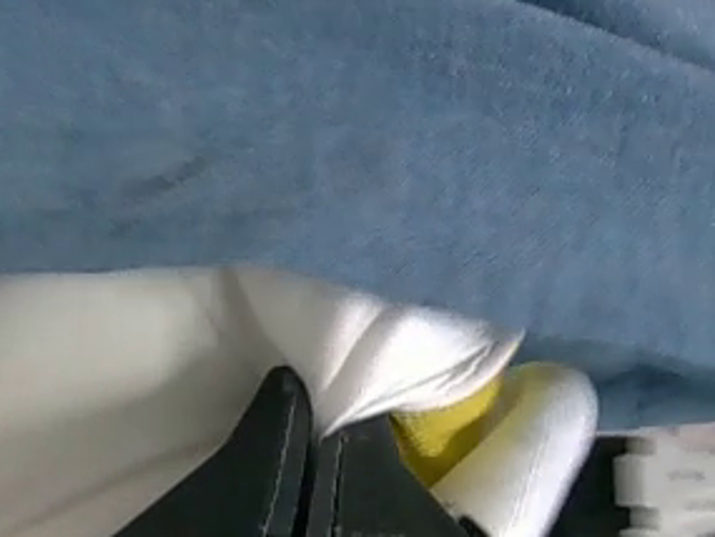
Q1. What depth does the camera see the pillow located at <385, 357> at? In centimetres, please.
A1. About 12.9 centimeters

Q2. Please give distance of the surface at <206, 322> from the pillow located at <385, 357>. In centimetres, please.
A2. About 3.1 centimeters

Q3. Estimate depth: the surface at <538, 450>. In centimetres, please.
A3. About 14.6 centimeters

Q4. What depth would a depth sensor at the camera report for the surface at <653, 227>? In centimetres, please.
A4. About 16.1 centimeters

Q5. I need the actual distance from the surface at <304, 319> to the surface at <533, 467>, not the on-screen one. In centimetres, please.
A5. About 4.2 centimeters

Q6. Tell me the distance between the surface at <407, 262> and the surface at <538, 450>. In centimetres, please.
A6. About 3.5 centimeters

Q7. How far back from the lens is the surface at <206, 322>? In centimetres, please.
A7. About 14.5 centimeters

